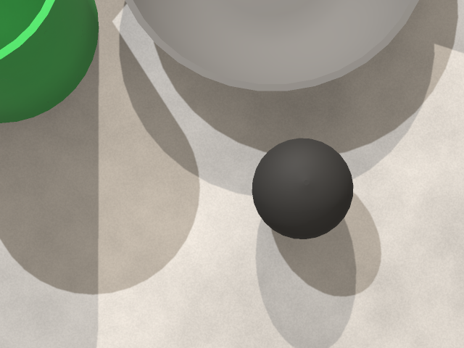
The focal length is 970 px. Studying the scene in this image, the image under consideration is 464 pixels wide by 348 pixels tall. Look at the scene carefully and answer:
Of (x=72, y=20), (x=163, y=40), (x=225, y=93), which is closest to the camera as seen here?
(x=72, y=20)

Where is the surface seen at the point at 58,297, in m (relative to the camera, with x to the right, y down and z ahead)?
(-0.076, 0.054, 0.427)

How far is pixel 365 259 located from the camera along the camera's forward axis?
430mm

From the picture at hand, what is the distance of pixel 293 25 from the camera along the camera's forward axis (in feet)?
1.441

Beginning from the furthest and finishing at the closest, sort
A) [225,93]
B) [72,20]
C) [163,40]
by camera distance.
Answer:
1. [225,93]
2. [163,40]
3. [72,20]

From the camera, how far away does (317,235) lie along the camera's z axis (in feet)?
1.332

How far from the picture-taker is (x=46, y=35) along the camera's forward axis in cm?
35.9

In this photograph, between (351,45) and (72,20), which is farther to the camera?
(351,45)

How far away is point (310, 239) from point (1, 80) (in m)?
0.151

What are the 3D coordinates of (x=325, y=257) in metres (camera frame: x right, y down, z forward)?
(0.041, 0.037, 0.430)

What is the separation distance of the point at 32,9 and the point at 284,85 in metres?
0.122

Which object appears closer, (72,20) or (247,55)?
(72,20)

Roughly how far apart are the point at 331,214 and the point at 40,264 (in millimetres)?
131

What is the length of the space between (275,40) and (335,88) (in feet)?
0.115

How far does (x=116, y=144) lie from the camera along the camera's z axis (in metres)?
0.436

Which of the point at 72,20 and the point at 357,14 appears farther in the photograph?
the point at 357,14

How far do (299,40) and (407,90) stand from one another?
0.177 ft

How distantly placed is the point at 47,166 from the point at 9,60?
0.298ft

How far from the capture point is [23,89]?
391 millimetres

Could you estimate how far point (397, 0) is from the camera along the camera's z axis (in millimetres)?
422

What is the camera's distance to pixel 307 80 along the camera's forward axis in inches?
16.11

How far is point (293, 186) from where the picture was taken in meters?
0.391

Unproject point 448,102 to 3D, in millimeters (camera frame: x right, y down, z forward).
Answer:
(98, -32, 439)
